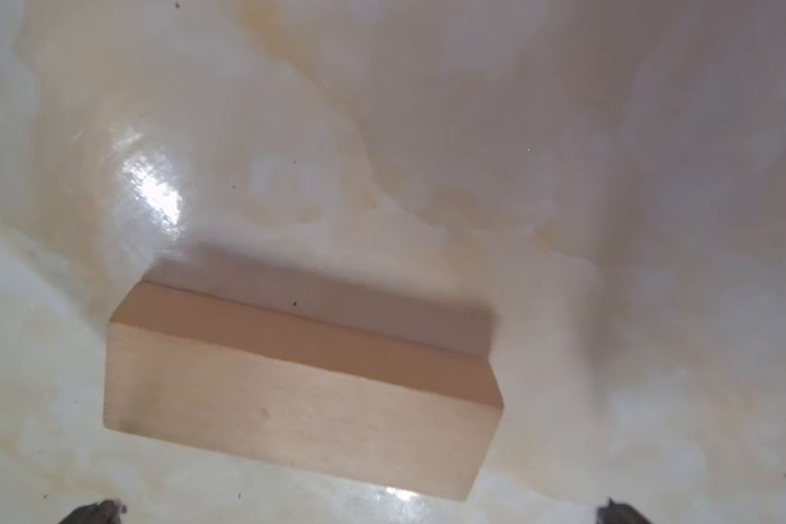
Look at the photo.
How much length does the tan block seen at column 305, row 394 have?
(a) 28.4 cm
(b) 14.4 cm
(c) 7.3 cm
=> c
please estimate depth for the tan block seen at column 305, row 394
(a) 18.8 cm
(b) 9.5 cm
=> b
